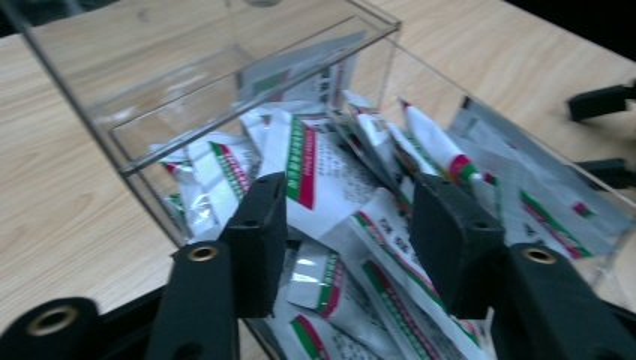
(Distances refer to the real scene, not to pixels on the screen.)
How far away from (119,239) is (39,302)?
0.052 meters

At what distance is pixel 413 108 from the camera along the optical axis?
16.4 centimetres

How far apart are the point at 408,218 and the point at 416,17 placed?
33.1 centimetres

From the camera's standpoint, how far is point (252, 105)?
13.7 cm

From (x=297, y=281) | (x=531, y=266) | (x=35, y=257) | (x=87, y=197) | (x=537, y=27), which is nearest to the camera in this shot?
(x=531, y=266)

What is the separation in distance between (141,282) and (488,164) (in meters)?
0.204

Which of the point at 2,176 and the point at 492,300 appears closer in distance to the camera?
the point at 492,300

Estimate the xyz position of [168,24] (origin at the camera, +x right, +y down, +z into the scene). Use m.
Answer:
(-0.127, -0.132, 0.274)

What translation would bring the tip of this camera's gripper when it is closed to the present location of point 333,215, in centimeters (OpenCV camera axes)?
(-0.4, 0.6, 1.3)

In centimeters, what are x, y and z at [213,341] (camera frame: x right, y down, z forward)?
(-1.5, 2.4, 4.8)

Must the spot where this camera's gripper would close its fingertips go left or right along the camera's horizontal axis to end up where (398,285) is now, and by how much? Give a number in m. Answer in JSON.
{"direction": "right", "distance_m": 0.021}

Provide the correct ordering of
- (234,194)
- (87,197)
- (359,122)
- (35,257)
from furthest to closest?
1. (87,197)
2. (35,257)
3. (359,122)
4. (234,194)

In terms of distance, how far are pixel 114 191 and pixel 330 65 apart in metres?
0.184

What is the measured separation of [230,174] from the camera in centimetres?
13.9

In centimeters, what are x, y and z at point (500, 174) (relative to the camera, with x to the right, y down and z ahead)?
(7.3, -0.2, 12.9)

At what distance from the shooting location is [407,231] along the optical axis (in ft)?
0.439

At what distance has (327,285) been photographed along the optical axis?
11.0 centimetres

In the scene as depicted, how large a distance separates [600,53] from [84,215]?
525 mm

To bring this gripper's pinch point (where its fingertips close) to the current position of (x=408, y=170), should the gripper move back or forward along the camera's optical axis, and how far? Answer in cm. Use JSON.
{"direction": "forward", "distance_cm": 2.3}

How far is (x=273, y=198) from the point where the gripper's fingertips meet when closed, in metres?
0.036

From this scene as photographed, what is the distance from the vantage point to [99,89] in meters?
0.289

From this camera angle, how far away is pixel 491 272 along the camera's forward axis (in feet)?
0.230

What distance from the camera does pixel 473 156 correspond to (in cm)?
14.0

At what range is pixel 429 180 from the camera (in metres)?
0.092

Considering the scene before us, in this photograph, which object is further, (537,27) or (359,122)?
(537,27)

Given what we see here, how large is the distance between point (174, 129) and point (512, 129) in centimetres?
15.2

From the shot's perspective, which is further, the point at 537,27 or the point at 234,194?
the point at 537,27
